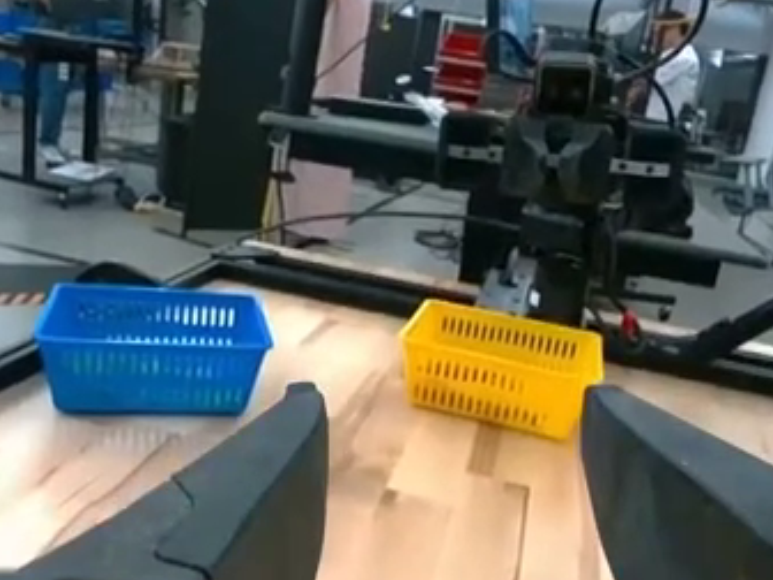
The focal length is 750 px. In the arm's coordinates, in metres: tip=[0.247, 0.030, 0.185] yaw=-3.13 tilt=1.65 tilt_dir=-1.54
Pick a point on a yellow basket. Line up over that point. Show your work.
Yellow basket: pixel (504, 369)
Going straight down, the gripper lands: below the picture
Offset right in the picture ≈ 0.094 m
Offset up in the picture ≈ 0.411 m
Picture right, in the arm's axes = (cos(yaw), sin(yaw)) = (cos(-3.13), sin(-3.13)) = (-1.000, -0.012)
Picture up, in the arm's axes = (-sin(yaw), cos(yaw)) = (0.012, -1.000)
Move = offset right × picture right + offset up × picture up = 0.094 × (-1.000, -0.012) + 0.411 × (0.012, -1.000) = (-0.089, -0.412) m
Goal = tip + move = (0.247, 0.030) + (-0.089, -0.412) = (0.158, -0.382) m
Distance to move = √((-0.089)² + (-0.412)²) = 0.422 m
Lined up to begin with (within 0.02 m)? 0.422 ≥ 0.02, so no
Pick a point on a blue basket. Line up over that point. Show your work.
Blue basket: pixel (150, 350)
Going straight down, the gripper lands: below the picture
Offset right in the picture ≈ -0.147 m
Offset up in the picture ≈ 0.352 m
Picture right, in the arm's axes = (cos(yaw), sin(yaw)) = (cos(-3.13), sin(-3.13)) = (-1.000, -0.012)
Picture up, in the arm's axes = (-sin(yaw), cos(yaw)) = (0.012, -1.000)
Move = offset right × picture right + offset up × picture up = -0.147 × (-1.000, -0.012) + 0.352 × (0.012, -1.000) = (0.151, -0.350) m
Goal = tip + move = (0.247, 0.030) + (0.151, -0.350) = (0.398, -0.320) m
Distance to move = √(0.151² + (-0.350)²) = 0.381 m
Lined up to begin with (within 0.02 m)? 0.381 ≥ 0.02, so no
